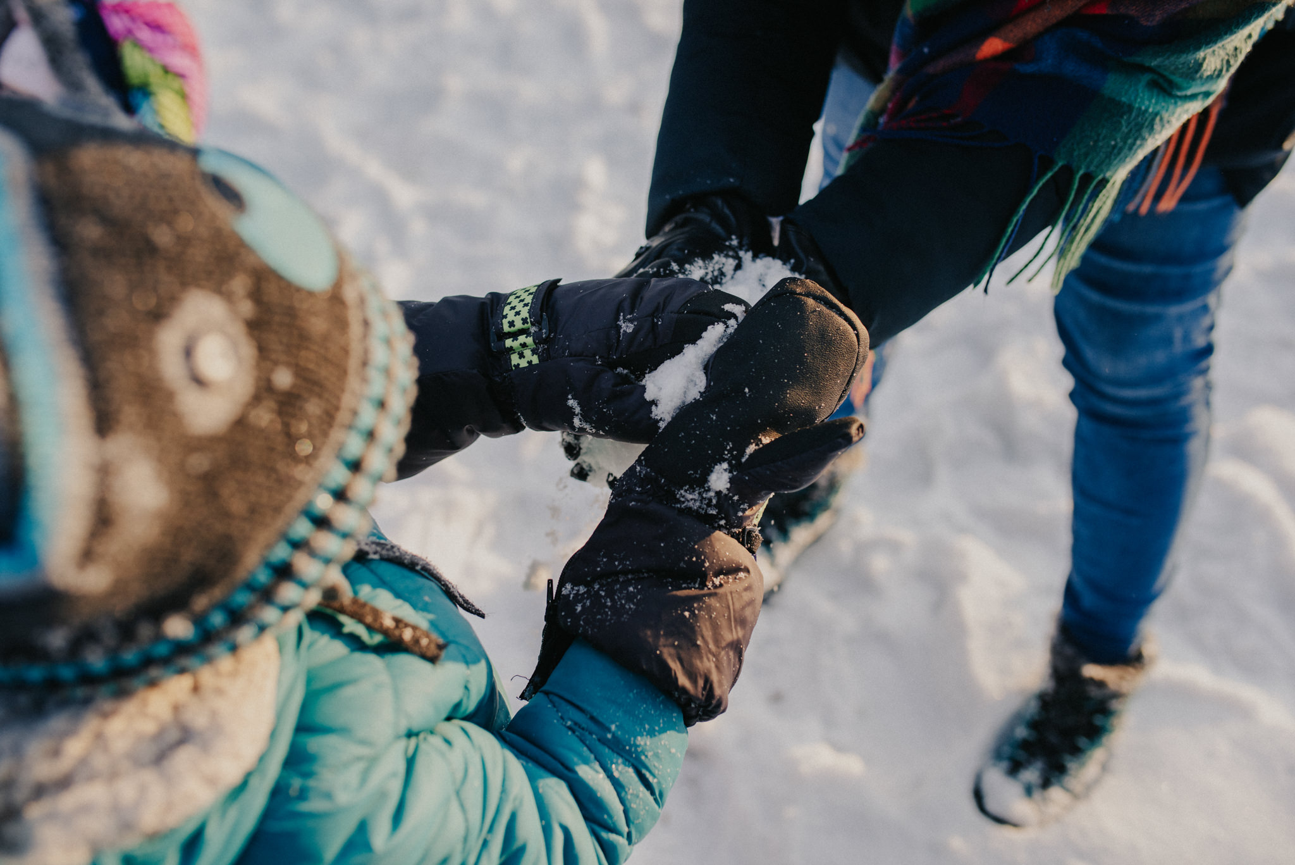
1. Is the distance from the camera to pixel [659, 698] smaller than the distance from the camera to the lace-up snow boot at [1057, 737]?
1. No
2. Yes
2.
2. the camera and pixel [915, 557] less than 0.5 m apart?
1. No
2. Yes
1.
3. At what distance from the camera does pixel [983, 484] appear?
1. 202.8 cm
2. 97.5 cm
2.
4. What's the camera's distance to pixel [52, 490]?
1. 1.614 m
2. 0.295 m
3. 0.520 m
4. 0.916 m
2.
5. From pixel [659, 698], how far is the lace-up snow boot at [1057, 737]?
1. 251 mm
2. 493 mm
2.
